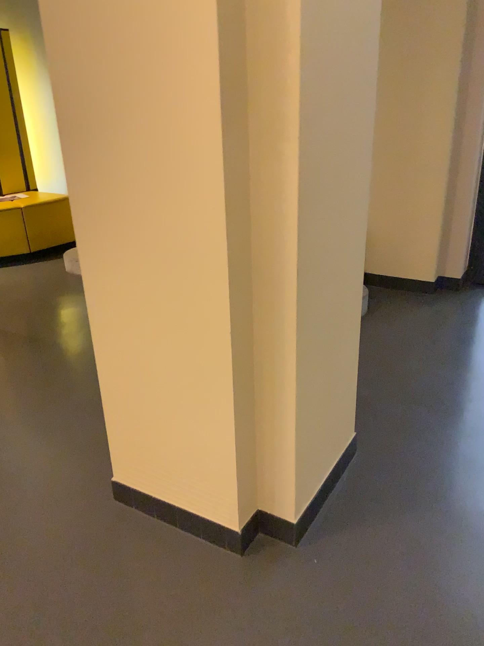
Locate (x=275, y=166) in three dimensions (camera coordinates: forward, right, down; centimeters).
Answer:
(132, 8, -37)

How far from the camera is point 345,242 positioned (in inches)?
67.2

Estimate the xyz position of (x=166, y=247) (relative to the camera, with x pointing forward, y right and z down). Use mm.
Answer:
(1443, -201, -185)

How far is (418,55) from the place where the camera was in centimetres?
328

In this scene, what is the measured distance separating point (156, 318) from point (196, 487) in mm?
581

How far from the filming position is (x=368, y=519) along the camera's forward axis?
6.10ft

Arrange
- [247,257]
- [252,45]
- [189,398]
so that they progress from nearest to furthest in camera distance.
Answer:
[252,45] < [247,257] < [189,398]

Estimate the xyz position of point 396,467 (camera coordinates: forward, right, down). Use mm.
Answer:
(2111, 610, 594)

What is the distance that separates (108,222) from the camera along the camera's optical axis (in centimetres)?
152

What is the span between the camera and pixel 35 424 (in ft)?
8.09

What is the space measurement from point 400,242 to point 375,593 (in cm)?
267

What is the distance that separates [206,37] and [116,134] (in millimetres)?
351

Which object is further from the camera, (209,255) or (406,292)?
(406,292)

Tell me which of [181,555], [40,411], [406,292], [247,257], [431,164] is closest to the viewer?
[247,257]

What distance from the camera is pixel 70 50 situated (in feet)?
4.53

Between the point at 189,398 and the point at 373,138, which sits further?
the point at 373,138

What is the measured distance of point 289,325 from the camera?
58.6 inches

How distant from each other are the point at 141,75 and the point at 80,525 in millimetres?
1468

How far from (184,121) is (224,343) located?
58cm

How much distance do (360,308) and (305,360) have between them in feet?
2.23

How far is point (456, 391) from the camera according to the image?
262 centimetres

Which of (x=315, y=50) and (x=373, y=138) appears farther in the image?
(x=373, y=138)

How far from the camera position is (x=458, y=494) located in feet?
6.41
